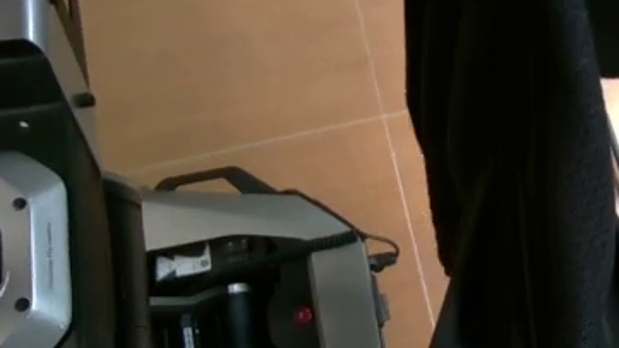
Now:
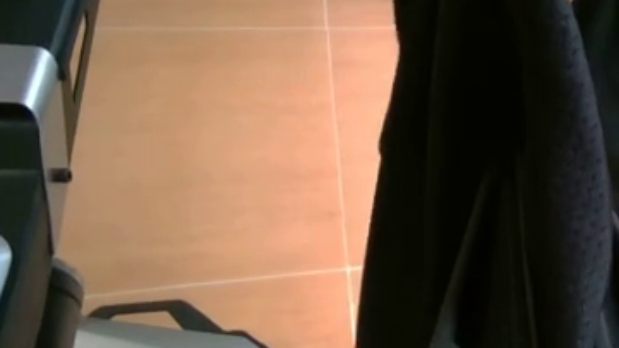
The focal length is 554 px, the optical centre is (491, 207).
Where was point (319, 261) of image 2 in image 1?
[356, 111]
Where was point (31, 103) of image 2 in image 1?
[33, 36]
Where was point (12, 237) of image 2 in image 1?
[59, 168]
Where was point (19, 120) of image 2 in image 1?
[27, 55]
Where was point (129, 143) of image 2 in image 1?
[147, 10]
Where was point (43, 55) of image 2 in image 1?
out of view
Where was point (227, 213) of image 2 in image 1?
[258, 73]
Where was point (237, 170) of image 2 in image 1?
[258, 27]
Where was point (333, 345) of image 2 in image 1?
[381, 191]
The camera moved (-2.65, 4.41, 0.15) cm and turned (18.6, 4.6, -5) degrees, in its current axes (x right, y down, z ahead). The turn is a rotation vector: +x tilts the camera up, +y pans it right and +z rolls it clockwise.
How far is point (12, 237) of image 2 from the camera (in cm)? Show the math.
In image 1: (59, 168)
Lens distortion: small
Corrected for the turn = (59, 168) rotated by (-18.6, -4.6, 5) degrees = (-30, 311)
Disparity in y = 311 - 237 = 74 px
Pixels from centre = 311 - 207 = 104 px
Depth = (focal length · move down - pixels from centre · move ahead) / disparity = (554 · 4.41 - 104 · 0.15) / 74 = (2443.14 - 15.6) / 74 = 2427.54 / 74 = 32.8 cm
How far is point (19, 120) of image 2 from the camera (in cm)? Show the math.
In image 1: (27, 55)
Lens distortion: too large to triangulate
Depth ≈ 35.0 cm
